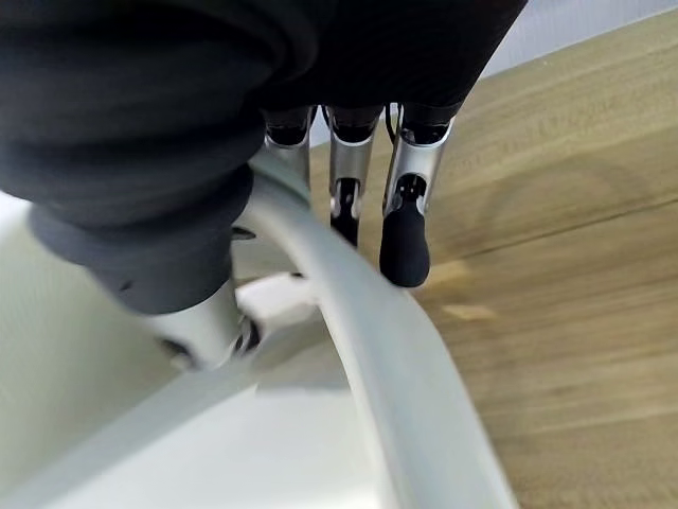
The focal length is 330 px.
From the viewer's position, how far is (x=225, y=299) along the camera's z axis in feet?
0.289

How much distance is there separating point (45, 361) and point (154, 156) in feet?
0.463

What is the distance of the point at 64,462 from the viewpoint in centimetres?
15.7

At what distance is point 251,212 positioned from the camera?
78 mm

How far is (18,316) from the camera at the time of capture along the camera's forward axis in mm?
134

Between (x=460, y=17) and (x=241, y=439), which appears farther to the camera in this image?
(x=241, y=439)

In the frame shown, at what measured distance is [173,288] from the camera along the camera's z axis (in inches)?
2.99

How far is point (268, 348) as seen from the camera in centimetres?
16.2

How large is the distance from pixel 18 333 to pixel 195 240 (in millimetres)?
125

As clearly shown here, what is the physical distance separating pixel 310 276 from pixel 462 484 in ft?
0.176

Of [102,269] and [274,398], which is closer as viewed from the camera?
[102,269]

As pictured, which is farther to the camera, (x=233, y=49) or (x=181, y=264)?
(x=181, y=264)

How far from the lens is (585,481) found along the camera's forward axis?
0.182 metres

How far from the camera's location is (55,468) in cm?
15.6

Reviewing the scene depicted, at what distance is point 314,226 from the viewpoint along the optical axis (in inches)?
3.06

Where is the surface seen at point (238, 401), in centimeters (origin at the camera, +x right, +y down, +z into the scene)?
(-3.9, 6.0, 15.5)

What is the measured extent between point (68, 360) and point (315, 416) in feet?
0.361

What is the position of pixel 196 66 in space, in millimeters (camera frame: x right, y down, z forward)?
(-17, -27, 45)

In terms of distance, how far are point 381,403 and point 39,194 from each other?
6.7cm

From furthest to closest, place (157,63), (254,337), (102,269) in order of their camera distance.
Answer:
(254,337), (102,269), (157,63)

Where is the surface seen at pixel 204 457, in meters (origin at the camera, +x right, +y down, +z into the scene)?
(-0.052, 0.082, 0.147)

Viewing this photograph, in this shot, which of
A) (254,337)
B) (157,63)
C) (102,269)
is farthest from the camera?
(254,337)

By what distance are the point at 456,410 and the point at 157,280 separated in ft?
0.241
